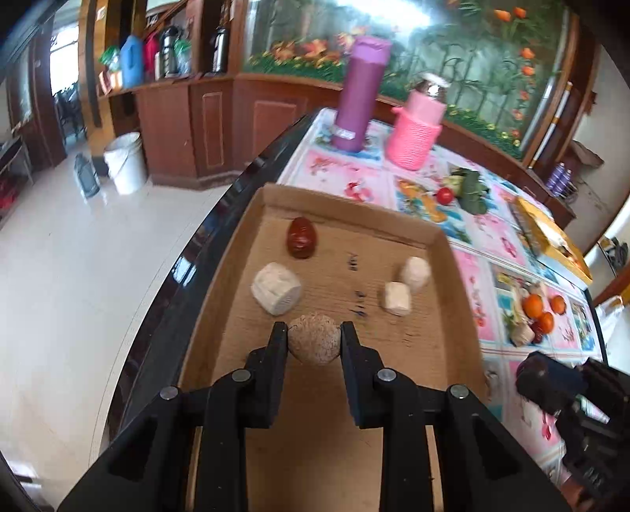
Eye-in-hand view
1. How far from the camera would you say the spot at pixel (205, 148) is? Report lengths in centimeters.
121
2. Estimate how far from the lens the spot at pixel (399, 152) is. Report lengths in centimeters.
38
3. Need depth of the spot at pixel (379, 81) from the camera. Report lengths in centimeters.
30
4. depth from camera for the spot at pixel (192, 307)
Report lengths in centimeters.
18
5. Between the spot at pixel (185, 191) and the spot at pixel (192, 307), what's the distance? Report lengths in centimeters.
150
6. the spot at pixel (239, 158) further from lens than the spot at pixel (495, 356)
yes
